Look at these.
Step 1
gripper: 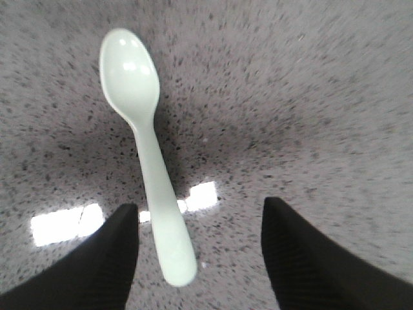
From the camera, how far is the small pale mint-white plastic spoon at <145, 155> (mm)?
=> 186mm or so.
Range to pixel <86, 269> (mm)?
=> 73mm or so.
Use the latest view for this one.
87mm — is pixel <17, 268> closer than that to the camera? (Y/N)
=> N
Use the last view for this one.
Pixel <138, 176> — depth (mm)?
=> Depth: 193mm.
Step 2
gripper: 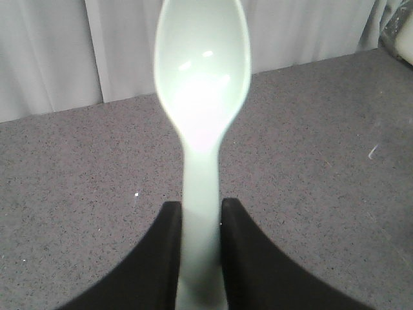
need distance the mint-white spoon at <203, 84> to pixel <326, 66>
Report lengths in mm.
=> Approximately 804mm.
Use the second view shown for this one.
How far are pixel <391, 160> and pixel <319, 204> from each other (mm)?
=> I'd say 201mm.
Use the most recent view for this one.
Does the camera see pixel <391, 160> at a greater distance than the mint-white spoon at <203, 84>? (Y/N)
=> Y
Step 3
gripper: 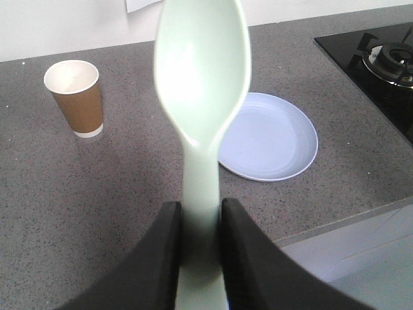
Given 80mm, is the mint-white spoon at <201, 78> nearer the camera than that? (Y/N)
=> N
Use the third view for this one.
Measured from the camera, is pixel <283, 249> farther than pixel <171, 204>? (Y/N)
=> Y
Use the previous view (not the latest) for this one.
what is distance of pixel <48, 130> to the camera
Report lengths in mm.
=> I'd estimate 648mm.
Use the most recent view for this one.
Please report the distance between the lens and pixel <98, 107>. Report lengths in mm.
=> Around 584mm.
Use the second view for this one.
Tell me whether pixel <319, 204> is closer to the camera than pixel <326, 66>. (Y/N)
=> Y
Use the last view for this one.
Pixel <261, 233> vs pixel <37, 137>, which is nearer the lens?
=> It looks like pixel <261, 233> is nearer.
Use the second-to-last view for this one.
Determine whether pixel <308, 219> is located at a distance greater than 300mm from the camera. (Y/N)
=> Y
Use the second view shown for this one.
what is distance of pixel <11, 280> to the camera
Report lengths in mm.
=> Roughly 460mm.
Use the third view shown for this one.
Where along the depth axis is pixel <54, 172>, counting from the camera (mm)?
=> Around 570mm.
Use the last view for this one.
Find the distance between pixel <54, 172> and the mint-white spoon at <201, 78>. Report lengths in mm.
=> My estimate is 506mm.
